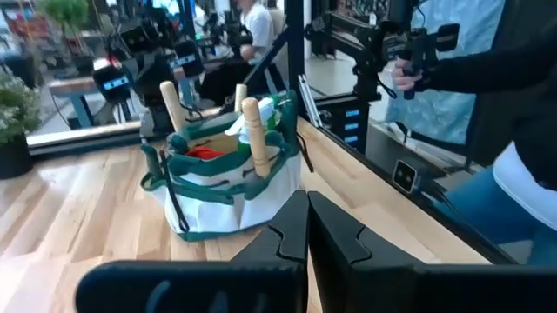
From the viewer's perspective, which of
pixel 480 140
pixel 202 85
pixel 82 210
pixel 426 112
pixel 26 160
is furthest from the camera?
pixel 426 112

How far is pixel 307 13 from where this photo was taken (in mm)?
732

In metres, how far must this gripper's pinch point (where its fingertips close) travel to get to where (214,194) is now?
0.237

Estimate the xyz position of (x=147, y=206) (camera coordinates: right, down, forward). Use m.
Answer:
(-0.222, 0.080, 0.468)

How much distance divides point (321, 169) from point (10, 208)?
0.552 m

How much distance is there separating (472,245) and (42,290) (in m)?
0.534

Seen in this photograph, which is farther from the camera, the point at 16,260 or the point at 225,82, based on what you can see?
the point at 225,82

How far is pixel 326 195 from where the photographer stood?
0.469 meters

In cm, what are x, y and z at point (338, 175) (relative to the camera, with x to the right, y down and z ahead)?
(10.7, 3.0, 51.8)

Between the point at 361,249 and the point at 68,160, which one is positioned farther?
the point at 68,160

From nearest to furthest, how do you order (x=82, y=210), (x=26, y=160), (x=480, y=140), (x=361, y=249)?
(x=361, y=249) < (x=82, y=210) < (x=26, y=160) < (x=480, y=140)

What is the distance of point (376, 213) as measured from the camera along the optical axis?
1.382 feet

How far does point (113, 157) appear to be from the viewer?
2.077 feet

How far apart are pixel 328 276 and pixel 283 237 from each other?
2.0cm

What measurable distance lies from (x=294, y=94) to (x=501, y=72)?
0.622 metres

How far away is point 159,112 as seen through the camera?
2.266 feet

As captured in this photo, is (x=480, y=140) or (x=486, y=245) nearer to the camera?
(x=486, y=245)

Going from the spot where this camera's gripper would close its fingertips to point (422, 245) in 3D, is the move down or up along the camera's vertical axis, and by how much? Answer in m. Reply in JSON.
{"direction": "down", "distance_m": 0.093}

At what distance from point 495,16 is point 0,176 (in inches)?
102.84

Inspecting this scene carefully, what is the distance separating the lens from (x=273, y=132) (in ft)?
1.133

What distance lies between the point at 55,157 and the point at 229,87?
1569 millimetres

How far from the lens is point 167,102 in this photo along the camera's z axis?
1.234 ft

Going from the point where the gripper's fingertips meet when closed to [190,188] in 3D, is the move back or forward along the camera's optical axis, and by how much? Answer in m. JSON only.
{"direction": "forward", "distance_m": 0.216}

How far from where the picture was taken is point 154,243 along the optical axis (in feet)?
1.290

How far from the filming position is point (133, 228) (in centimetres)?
42.3

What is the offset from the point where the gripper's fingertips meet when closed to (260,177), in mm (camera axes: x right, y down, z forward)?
(-34, 4, 232)

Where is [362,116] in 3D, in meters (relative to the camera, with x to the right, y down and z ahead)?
(0.261, -0.137, 0.897)
